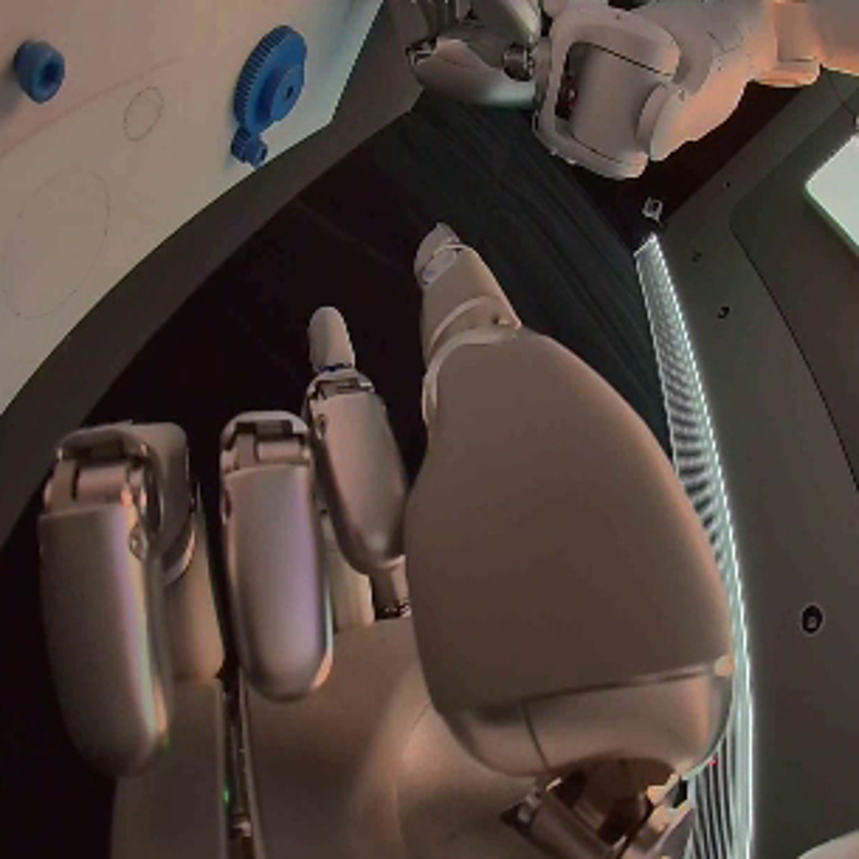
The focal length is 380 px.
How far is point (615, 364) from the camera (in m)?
1.522
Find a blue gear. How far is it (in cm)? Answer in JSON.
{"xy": [271, 83], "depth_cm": 18.6}
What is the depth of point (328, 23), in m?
0.220
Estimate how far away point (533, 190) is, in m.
1.748
